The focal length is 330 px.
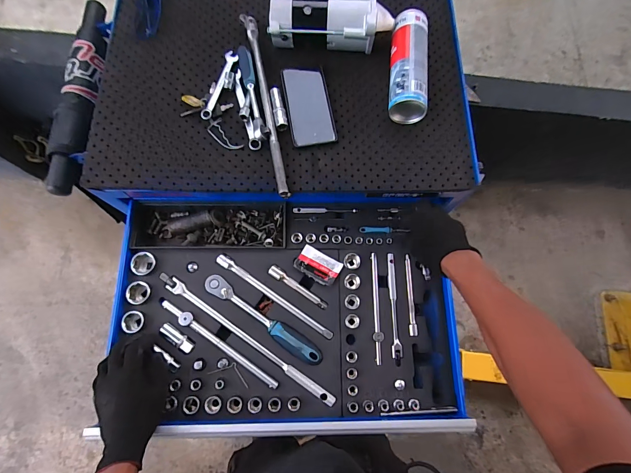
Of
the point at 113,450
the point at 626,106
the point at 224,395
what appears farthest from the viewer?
the point at 626,106

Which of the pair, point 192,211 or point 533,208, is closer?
point 192,211

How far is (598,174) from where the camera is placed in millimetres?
1467

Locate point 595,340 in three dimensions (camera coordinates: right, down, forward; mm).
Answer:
(1269, 474, 1460)

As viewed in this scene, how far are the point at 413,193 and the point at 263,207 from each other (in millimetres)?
292

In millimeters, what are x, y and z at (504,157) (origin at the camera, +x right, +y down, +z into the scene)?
(854, -359, 1475)

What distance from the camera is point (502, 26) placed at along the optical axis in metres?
1.965

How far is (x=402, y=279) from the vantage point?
614 mm

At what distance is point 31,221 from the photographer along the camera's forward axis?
1572 millimetres

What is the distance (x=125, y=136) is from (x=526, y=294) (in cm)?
169.5

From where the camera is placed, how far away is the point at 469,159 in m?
0.587

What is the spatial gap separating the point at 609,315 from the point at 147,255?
6.222ft

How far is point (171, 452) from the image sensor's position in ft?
4.215

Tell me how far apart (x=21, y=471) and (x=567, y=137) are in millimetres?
2537

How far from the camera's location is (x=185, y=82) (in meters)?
0.630

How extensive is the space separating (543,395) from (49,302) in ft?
5.765

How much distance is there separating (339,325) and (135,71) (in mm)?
603

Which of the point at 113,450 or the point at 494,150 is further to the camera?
the point at 494,150

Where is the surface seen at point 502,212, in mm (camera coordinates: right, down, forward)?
(924, -116, 1608)

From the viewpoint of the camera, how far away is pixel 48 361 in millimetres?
1375

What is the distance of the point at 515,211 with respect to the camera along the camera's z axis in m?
1.604

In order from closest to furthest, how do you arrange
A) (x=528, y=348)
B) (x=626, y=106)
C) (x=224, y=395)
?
(x=528, y=348) < (x=224, y=395) < (x=626, y=106)

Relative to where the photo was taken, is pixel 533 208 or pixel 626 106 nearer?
pixel 626 106
